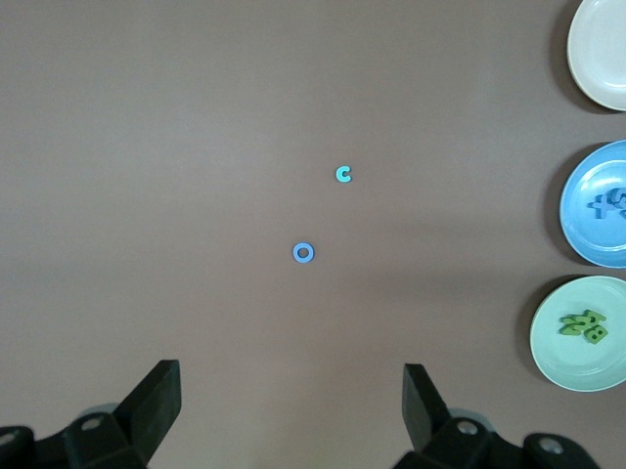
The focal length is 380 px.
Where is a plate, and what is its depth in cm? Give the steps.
Location: (577, 363)
Endpoints: (578, 279), (578, 390)
Apparent size = 390 − 279 = 111 px
True size ≈ 18.8 cm
Distance = focal length × true size / apparent size = 380 × 18.8 / 111 = 64.4 cm
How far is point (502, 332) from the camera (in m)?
0.635
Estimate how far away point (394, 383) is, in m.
0.651
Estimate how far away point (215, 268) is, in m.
0.626
